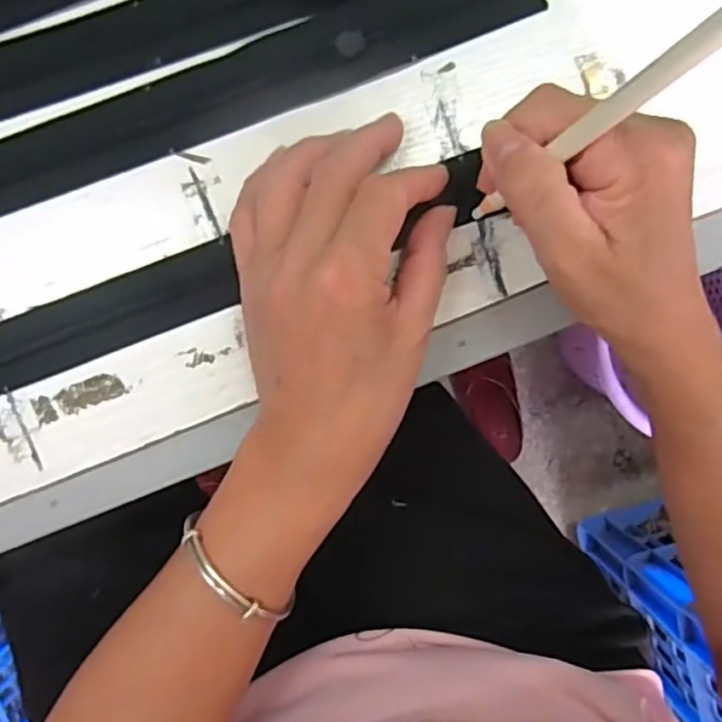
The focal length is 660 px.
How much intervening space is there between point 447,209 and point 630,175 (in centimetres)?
8.4

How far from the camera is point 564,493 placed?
105.2cm

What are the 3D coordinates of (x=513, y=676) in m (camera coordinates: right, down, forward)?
(0.082, 0.169, 0.342)

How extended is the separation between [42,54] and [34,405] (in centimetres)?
15.4

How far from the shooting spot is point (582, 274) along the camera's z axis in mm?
250

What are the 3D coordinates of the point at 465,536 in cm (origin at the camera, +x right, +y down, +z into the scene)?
(6.8, 11.5, 42.1)

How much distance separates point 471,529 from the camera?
0.421 metres

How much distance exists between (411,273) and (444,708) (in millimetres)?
220

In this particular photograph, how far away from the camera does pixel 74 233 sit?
30.4cm

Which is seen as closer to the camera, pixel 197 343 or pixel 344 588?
pixel 197 343

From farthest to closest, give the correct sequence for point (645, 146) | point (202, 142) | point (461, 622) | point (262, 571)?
point (461, 622) → point (202, 142) → point (262, 571) → point (645, 146)

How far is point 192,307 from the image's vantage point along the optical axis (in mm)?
306

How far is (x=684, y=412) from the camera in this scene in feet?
0.946

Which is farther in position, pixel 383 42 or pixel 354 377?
pixel 383 42

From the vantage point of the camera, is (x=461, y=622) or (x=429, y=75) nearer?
(x=429, y=75)

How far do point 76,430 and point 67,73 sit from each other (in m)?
0.159

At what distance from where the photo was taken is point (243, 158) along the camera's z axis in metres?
0.303

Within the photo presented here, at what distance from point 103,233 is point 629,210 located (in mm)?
222

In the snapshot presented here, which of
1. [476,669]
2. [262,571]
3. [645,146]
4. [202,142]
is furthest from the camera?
[476,669]

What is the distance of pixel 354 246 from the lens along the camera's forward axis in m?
0.242

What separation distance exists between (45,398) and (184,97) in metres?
0.149

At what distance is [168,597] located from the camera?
0.287m

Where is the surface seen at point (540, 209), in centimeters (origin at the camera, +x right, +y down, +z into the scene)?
(6.5, -5.4, 24.1)
